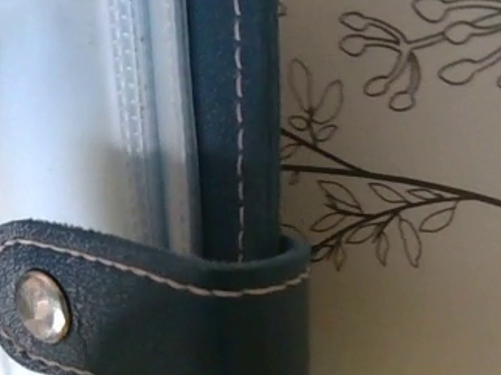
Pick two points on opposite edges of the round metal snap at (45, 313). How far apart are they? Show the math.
Physical size ≈ 1.0 cm
Opposite edges: (25, 273), (59, 339)
Size in the image = √((59 - 25)² + (339 - 273)²) = 74 px
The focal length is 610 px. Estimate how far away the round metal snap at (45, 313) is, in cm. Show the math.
Depth = focal length · physical size / size in the image = 610 · 1.0 / 74 = 8.2 cm
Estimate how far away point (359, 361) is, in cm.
9.4
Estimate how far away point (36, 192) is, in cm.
10.6
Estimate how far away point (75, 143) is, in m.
0.094
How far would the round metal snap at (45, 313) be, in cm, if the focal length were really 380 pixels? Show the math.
Depth = focal length · physical size / size in the image = 380 · 1.0 / 74 = 5.1 cm
